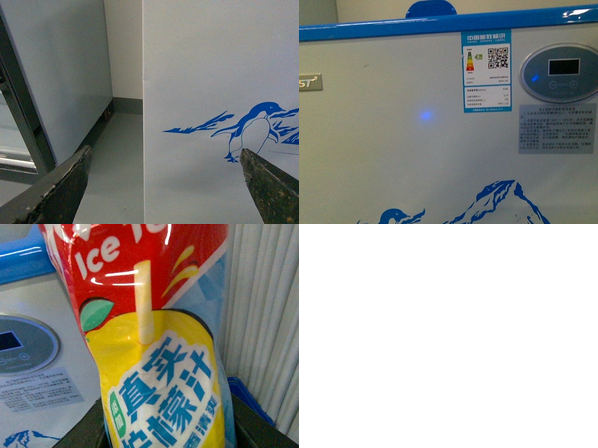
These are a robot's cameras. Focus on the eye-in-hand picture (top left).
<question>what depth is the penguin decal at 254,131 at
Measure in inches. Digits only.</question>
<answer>11.9</answer>
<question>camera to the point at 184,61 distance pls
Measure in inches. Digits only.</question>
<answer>10.0</answer>
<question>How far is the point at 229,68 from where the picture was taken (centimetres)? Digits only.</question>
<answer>25.1</answer>
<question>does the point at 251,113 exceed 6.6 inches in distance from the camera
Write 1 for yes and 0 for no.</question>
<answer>1</answer>
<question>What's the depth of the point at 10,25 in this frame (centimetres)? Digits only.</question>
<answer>40.4</answer>
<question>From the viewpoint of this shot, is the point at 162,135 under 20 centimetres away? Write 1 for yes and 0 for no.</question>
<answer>0</answer>
